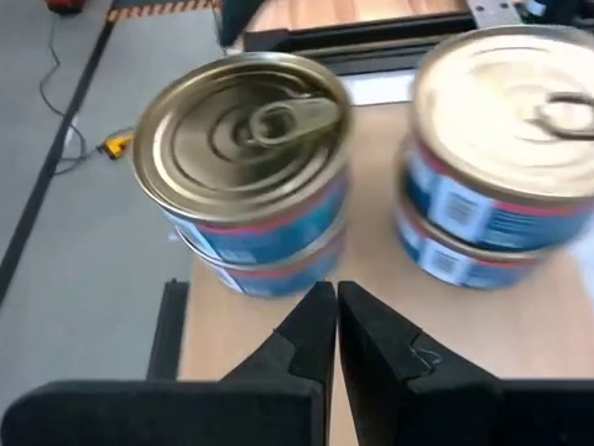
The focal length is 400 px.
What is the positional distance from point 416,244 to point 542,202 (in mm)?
66

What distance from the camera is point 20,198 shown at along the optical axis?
157.0 centimetres

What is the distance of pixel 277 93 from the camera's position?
0.16 metres

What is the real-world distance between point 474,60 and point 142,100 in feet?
6.05

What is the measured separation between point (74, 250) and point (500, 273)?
1.52m

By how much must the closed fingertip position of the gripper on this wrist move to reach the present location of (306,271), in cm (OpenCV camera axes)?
(-0.6, 0.2, 7.4)

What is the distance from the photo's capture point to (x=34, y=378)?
1.19 metres

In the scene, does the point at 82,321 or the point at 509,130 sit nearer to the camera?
the point at 509,130

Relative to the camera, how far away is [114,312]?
127.0 centimetres

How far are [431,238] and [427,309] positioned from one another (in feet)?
0.13

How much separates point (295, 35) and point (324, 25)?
0.181 ft

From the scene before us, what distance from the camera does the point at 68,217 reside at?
1.49 metres

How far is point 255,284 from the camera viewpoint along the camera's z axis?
185mm

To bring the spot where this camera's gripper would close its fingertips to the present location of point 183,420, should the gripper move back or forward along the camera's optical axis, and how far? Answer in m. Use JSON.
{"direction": "back", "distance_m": 0.074}

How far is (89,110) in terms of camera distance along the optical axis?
1.79 meters

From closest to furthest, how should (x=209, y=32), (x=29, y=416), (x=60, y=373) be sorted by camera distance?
(x=29, y=416)
(x=60, y=373)
(x=209, y=32)

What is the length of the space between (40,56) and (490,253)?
250.7 cm

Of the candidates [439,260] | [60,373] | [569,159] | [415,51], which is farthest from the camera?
[60,373]

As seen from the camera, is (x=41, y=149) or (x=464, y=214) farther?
(x=41, y=149)

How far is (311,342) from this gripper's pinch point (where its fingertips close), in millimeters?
41

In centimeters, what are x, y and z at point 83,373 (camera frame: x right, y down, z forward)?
(-63.2, 44.6, 117.9)

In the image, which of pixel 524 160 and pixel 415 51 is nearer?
pixel 524 160

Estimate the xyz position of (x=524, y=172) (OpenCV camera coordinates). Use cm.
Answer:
(7.4, -1.6, 13.0)

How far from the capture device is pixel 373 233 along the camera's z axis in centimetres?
21.6

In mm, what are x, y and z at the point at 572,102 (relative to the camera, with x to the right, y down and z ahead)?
(99, -43, 143)

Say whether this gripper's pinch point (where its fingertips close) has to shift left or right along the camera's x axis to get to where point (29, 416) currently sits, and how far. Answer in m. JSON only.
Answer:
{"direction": "left", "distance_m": 0.034}

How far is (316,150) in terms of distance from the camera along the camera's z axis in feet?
0.48
